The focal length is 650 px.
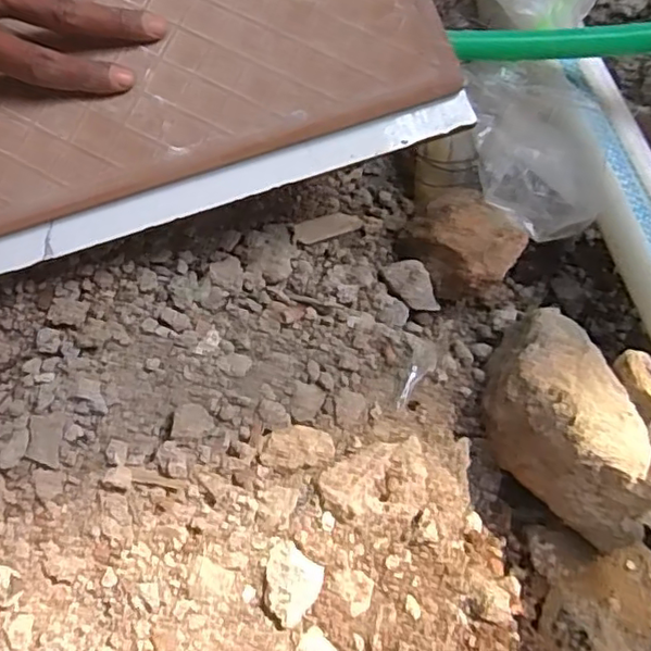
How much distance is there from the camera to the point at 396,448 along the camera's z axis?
1.342 feet

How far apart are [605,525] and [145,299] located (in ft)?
0.975

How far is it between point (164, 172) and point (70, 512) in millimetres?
191

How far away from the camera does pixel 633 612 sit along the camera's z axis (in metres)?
0.430

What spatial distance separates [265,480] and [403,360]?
4.77 inches

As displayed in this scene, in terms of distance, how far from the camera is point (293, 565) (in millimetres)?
372

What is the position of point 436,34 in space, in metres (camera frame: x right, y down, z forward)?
(0.060, -0.162, 0.354)

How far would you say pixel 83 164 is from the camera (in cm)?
32.5

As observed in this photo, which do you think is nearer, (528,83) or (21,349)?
(21,349)

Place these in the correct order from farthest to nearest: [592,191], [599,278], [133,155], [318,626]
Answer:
1. [599,278]
2. [592,191]
3. [318,626]
4. [133,155]

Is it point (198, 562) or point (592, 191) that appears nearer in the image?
point (198, 562)

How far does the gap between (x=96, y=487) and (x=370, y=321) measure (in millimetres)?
193

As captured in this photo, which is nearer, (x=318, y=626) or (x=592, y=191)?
(x=318, y=626)

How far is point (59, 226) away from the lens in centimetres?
33.1

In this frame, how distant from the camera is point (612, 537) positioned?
0.414 metres

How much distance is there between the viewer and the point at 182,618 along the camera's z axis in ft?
1.156

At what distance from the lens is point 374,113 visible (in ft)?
1.148

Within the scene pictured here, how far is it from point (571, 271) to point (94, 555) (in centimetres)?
40.8

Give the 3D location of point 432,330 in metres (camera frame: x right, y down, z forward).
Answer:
(0.073, 0.002, 0.476)

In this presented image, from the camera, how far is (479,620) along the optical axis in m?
0.404

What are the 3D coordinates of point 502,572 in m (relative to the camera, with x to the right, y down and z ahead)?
(0.104, 0.147, 0.431)

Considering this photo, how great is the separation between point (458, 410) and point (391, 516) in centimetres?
9.5

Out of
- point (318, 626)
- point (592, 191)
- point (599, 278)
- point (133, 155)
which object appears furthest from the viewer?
point (599, 278)
